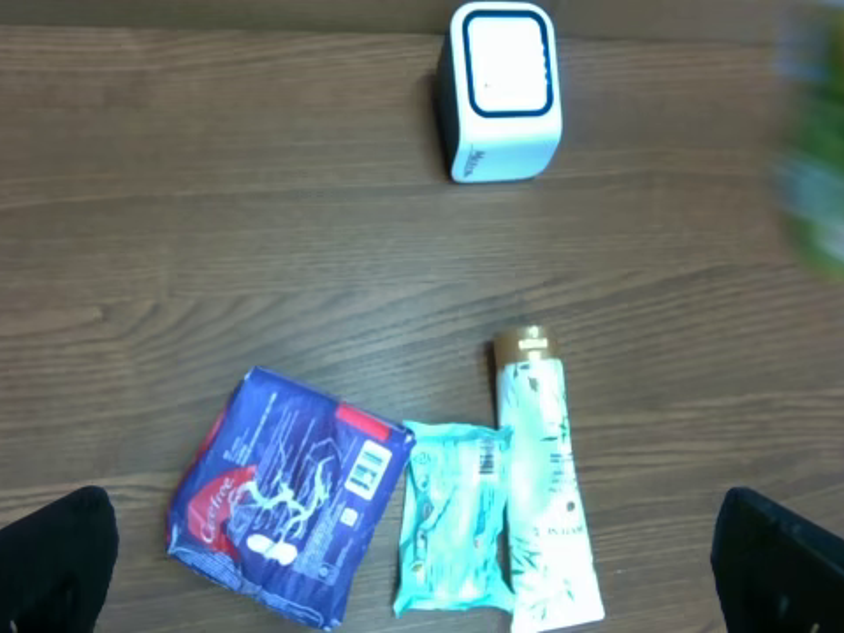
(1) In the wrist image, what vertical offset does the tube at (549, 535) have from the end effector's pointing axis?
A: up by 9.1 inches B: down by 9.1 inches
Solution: B
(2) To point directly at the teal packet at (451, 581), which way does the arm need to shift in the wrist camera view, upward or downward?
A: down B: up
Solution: A
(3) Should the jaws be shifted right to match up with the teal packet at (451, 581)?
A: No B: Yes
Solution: B
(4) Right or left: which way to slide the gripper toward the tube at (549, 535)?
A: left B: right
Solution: B
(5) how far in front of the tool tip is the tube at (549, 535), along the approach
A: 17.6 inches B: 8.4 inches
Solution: B
